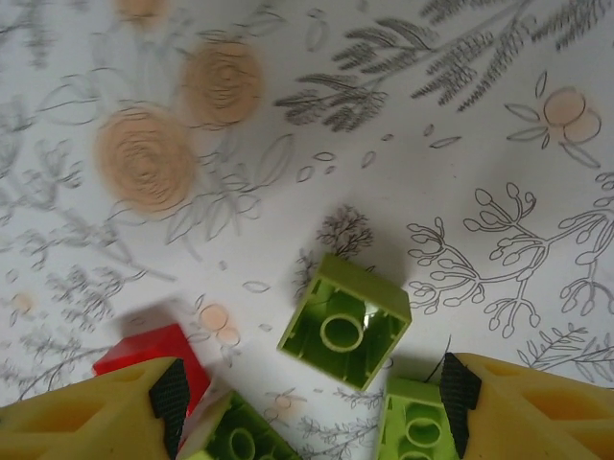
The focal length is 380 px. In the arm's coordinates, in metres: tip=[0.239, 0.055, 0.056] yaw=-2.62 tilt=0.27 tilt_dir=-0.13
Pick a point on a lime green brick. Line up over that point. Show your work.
Lime green brick: pixel (352, 315)
Going straight down, the gripper lands at: (331, 318)
Error right in the picture ≈ 0.007 m
Error up in the picture ≈ 0.002 m
Picture right, in the arm's axes = (cos(yaw), sin(yaw)) = (cos(-2.62), sin(-2.62)) = (-0.867, -0.498)
Picture up, in the arm's axes = (-sin(yaw), cos(yaw)) = (0.498, -0.867)
Move = error right × picture right + error up × picture up = 0.007 × (-0.867, -0.498) + 0.002 × (0.498, -0.867) = (-0.005, -0.005) m
Goal = tip + move = (0.239, 0.055) + (-0.005, -0.005) = (0.234, 0.050) m
Length of the move = √((-0.005)² + (-0.005)²) = 0.007 m
Lined up to begin with (within 0.02 m)? 0.007 < 0.02, so yes
